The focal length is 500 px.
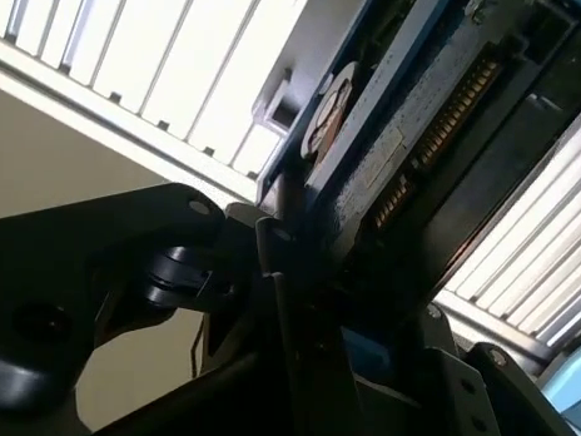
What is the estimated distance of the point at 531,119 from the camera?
0.319 feet

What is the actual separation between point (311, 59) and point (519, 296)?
11.33 inches

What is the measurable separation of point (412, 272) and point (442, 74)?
4.5 cm

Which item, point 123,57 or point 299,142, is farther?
point 123,57

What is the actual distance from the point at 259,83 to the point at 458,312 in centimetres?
27.7

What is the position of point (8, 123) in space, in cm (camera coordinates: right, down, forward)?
(-70.9, -23.6, 128.7)

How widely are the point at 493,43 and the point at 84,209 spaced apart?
86mm

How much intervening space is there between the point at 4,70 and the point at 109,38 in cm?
9.0

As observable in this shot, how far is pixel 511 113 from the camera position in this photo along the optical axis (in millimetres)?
98

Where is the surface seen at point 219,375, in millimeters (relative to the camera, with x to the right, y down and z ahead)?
(-12, 26, 81)

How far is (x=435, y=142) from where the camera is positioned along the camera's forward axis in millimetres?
107

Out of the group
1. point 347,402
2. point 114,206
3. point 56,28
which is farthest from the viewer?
point 56,28

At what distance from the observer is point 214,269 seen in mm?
109

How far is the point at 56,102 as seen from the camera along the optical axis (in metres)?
0.396

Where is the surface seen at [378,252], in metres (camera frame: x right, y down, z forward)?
(0.021, 0.008, 0.115)

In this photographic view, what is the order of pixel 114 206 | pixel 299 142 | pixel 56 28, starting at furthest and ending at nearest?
pixel 56 28, pixel 299 142, pixel 114 206

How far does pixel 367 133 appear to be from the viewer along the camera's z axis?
0.138 meters

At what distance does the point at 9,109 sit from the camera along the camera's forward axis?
1.267m

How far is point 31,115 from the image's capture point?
1271mm

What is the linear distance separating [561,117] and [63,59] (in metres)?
0.376

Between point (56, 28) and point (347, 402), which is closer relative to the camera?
point (347, 402)

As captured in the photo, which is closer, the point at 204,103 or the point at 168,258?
the point at 168,258

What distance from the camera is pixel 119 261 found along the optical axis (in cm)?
9.3
